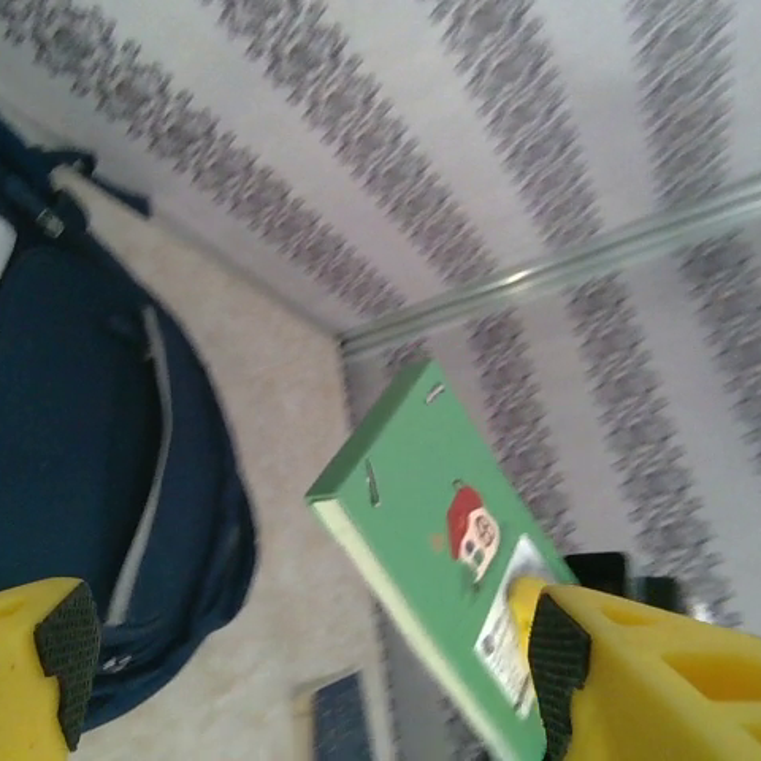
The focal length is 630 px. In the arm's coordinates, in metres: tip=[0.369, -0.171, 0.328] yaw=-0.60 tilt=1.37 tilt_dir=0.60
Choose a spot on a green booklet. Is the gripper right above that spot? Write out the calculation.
Green booklet: pixel (416, 498)
Where the gripper would land: left of the picture
Error right in the picture ≈ 0.120 m
Error up in the picture ≈ 0.085 m
Picture right, in the arm's axes = (cos(yaw), sin(yaw)) = (cos(-0.60), sin(-0.60)) = (0.825, -0.565)
Picture up, in the arm's axes = (-sin(yaw), cos(yaw)) = (0.565, 0.825)
Move = error right × picture right + error up × picture up = 0.120 × (0.825, -0.565) + 0.085 × (0.565, 0.825) = (0.147, 0.002) m
Target = tip + move = (0.369, -0.171) + (0.147, 0.002) = (0.516, -0.169) m
Length of the move = √(0.147² + 0.002²) = 0.147 m
Lined up (within 0.02 m)? 0.147 ≥ 0.02, so no
